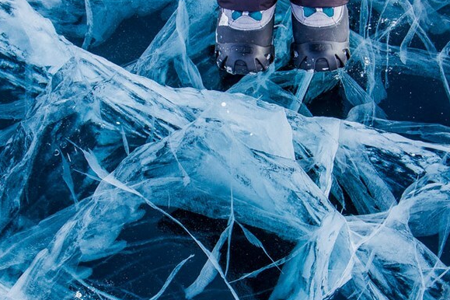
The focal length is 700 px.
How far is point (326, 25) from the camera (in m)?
1.471
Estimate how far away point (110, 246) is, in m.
1.330
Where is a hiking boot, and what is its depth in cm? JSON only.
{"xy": [245, 40], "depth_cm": 146.6}
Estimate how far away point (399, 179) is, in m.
1.405
